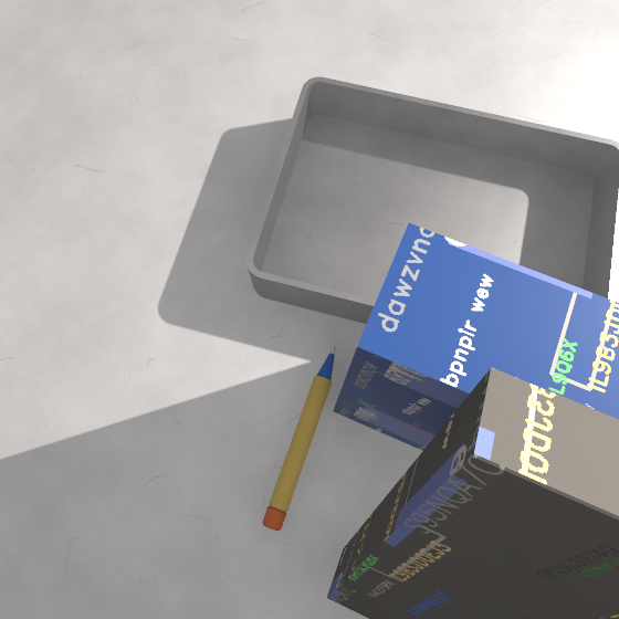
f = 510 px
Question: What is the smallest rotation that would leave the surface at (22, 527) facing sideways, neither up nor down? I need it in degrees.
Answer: 90

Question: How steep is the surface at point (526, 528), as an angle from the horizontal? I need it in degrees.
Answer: 68

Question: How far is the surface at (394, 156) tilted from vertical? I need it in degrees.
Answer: 90

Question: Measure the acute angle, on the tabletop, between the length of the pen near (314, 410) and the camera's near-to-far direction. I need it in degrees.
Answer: 20

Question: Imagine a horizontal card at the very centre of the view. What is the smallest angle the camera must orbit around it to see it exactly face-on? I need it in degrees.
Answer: 18

